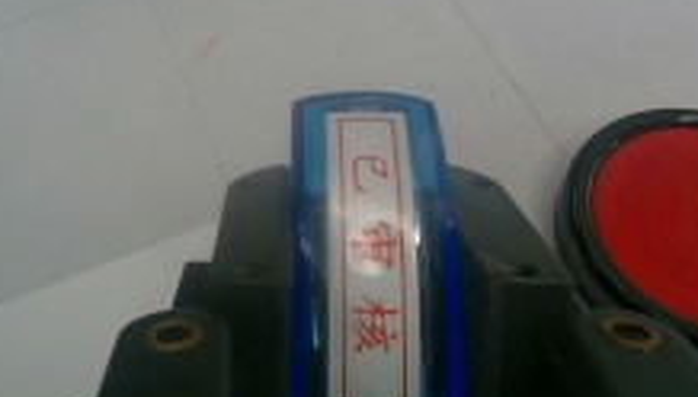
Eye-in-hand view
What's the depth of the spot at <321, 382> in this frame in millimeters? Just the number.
79
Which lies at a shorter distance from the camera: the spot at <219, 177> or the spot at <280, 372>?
spot at <280, 372>
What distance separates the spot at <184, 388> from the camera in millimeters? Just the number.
60
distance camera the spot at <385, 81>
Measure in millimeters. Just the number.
217
